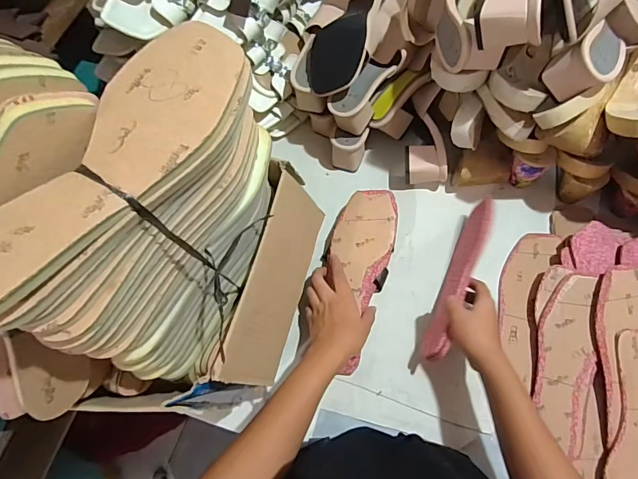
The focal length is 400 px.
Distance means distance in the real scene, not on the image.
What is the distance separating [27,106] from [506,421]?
47.0 cm

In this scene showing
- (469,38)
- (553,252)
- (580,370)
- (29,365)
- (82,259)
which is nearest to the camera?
(82,259)

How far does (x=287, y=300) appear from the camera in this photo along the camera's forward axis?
495 mm

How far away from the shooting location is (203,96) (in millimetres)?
279

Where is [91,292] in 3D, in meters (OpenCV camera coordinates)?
(-0.139, 0.033, 0.269)

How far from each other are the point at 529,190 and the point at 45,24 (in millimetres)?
885

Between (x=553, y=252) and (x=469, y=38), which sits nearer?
(x=469, y=38)

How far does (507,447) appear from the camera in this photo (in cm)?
38.8

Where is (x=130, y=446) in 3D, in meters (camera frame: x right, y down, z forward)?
(-0.508, 0.569, 1.183)

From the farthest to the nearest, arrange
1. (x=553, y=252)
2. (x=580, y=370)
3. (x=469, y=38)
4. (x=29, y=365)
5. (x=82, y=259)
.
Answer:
(x=553, y=252)
(x=580, y=370)
(x=469, y=38)
(x=29, y=365)
(x=82, y=259)

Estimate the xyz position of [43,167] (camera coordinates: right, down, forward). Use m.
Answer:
(-0.168, -0.045, 0.267)

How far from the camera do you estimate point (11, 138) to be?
0.24 metres

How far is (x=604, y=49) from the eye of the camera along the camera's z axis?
41.4 cm

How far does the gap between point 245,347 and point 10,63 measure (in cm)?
29.9

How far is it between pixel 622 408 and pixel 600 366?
51mm

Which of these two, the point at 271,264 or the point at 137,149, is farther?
the point at 271,264

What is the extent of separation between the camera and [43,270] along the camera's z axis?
0.23 meters

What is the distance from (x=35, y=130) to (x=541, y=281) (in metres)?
0.56

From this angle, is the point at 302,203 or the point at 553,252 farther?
the point at 553,252

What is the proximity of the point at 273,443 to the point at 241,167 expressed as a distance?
0.26 metres

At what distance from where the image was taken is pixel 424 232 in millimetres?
616

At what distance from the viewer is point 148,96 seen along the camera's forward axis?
281 mm

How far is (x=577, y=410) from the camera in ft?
1.55
